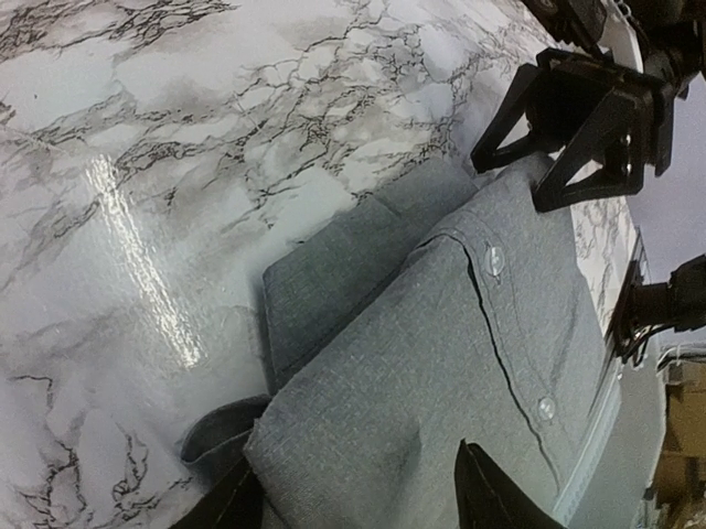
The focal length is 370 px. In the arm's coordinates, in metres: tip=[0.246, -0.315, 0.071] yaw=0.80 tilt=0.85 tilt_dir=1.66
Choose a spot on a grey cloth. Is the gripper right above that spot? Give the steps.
Grey cloth: pixel (320, 287)
Going straight down, the gripper lands at: (345, 457)
Offset right in the image ≈ 0.016 m, after correcting for the viewing angle (in raw pixels, the point is left of the landing spot)
Offset up in the image ≈ 0.056 m
Image right, in the arm's axes = (cos(yaw), sin(yaw)) = (cos(0.80), sin(0.80)) = (0.697, 0.717)
Image up, in the arm's axes = (-sin(yaw), cos(yaw)) = (-0.717, 0.697)
Move = offset right × image right + offset up × image up = 0.016 × (0.697, 0.717) + 0.056 × (-0.717, 0.697) = (-0.029, 0.051) m
Target = tip + move = (0.246, -0.315) + (-0.029, 0.051) = (0.217, -0.264) m
Distance to move = √((-0.029)² + 0.051²) = 0.059 m
Lined up (within 0.02 m)? 0.059 ≥ 0.02, so no
